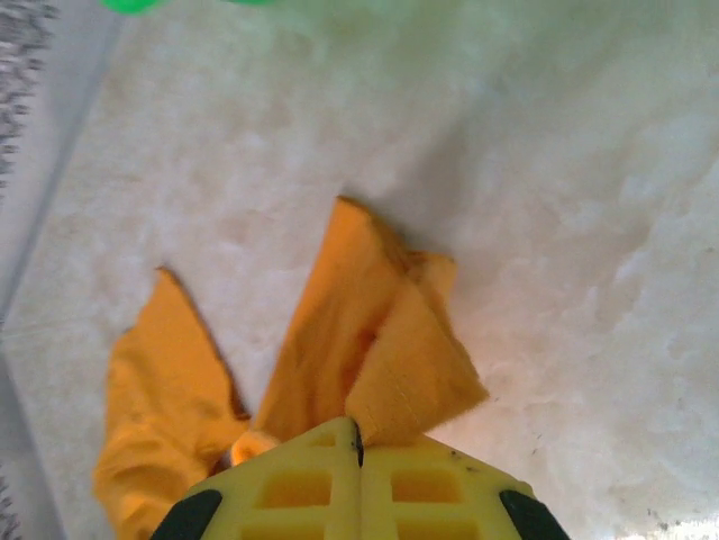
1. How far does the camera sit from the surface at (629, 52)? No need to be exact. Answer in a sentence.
The range from the camera to the surface at (629, 52) is 183 mm.
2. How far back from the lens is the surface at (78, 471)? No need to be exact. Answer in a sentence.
The surface at (78, 471) has a depth from the camera of 584 mm.
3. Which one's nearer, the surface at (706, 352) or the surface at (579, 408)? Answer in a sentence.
Of the surface at (706, 352) and the surface at (579, 408), the one in front from the camera's view is the surface at (706, 352).
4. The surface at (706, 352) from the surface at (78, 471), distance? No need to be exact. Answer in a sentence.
The segment joining the surface at (706, 352) and the surface at (78, 471) has a length of 698 mm.
